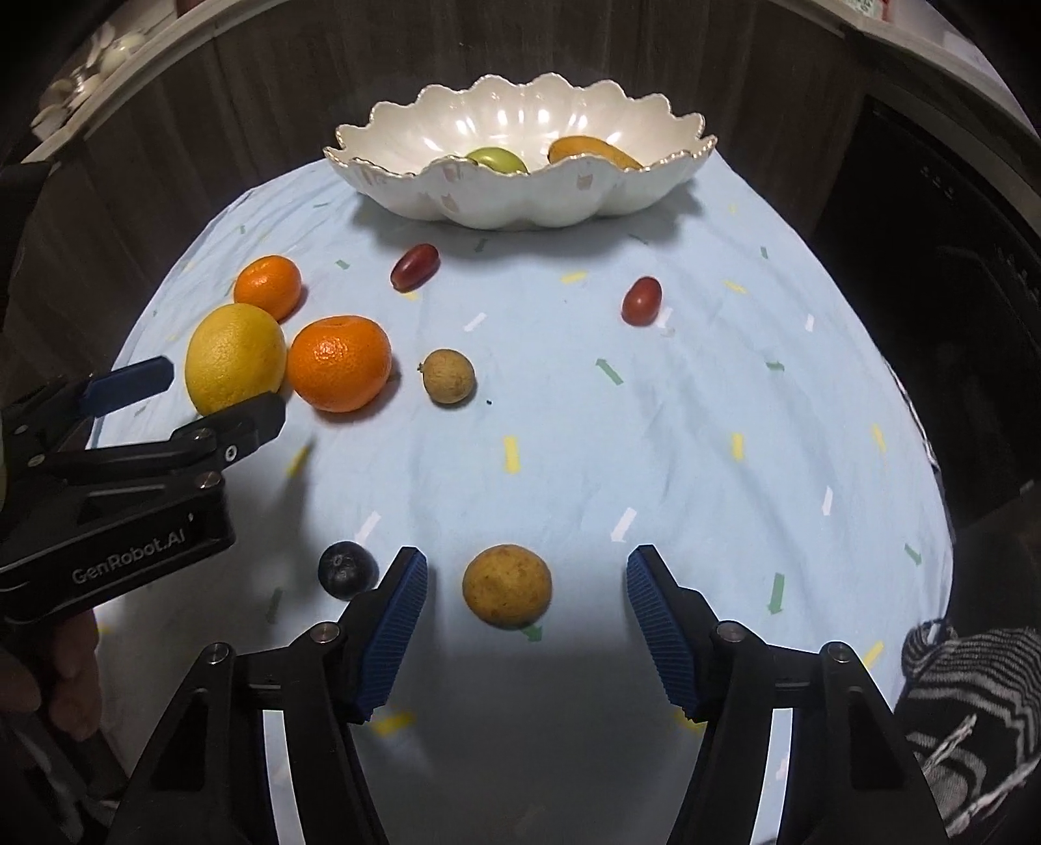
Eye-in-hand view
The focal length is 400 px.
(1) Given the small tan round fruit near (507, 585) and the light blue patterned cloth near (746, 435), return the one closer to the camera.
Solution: the small tan round fruit
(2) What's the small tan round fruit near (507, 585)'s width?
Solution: 27 millimetres
